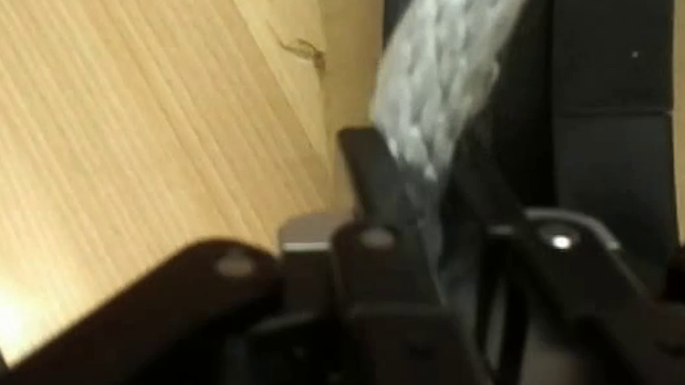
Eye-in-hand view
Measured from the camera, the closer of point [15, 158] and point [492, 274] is point [492, 274].
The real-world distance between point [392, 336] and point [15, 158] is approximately 237 millimeters.
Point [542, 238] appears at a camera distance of 135 millimeters.
